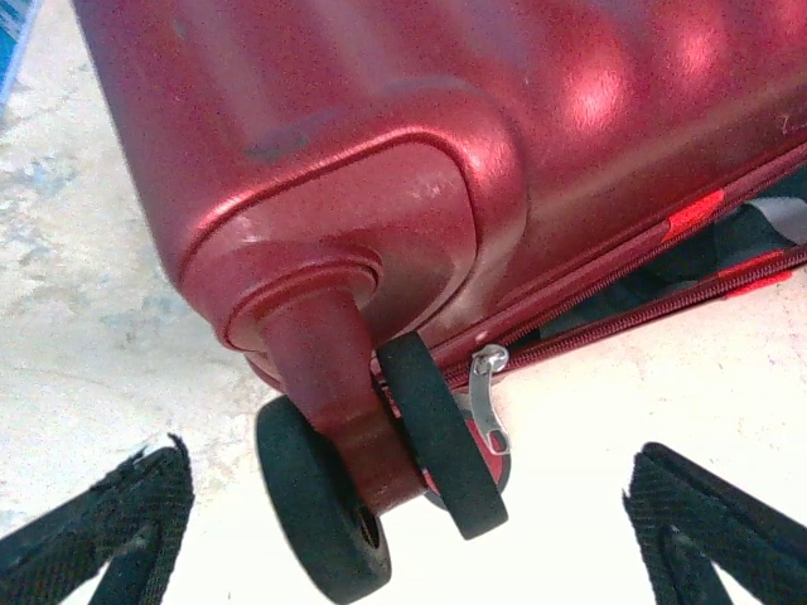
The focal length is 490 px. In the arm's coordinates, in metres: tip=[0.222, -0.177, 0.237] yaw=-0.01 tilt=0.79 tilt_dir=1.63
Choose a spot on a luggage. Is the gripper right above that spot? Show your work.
Luggage: at (378, 139)
Spot straight below the gripper: (417, 471)
Gap right in the picture ~ -0.006 m
Gap up in the picture ~ 0.071 m
Picture right, in the arm's axes = (cos(yaw), sin(yaw)) = (cos(-0.01), sin(-0.01)) = (1.000, -0.010)
Picture up, in the arm's axes = (-sin(yaw), cos(yaw)) = (0.010, 1.000)
Move = gap right * picture right + gap up * picture up = -0.006 * (1.000, -0.010) + 0.071 * (0.010, 1.000) = (-0.005, 0.071) m
Goal = tip + move = (0.222, -0.177) + (-0.005, 0.071) = (0.217, -0.106) m
Length of the move = sqrt((-0.005)**2 + 0.071**2) = 0.071 m
Lined up (within 0.02 m)? 0.071 >= 0.02, so no
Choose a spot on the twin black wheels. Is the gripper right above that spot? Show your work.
Twin black wheels: at (435, 435)
Spot straight below the gripper: (417, 471)
Gap right in the picture ~ 0.004 m
Gap up in the picture ~ 0.008 m
Picture right, in the arm's axes = (cos(yaw), sin(yaw)) = (cos(-0.01), sin(-0.01)) = (1.000, -0.010)
Picture up, in the arm's axes = (-sin(yaw), cos(yaw)) = (0.010, 1.000)
Move = gap right * picture right + gap up * picture up = 0.004 * (1.000, -0.010) + 0.008 * (0.010, 1.000) = (0.004, 0.008) m
Goal = tip + move = (0.222, -0.177) + (0.004, 0.008) = (0.226, -0.169) m
Length of the move = sqrt(0.004**2 + 0.008**2) = 0.009 m
Lined up (within 0.02 m)? 0.009 < 0.02, so yes
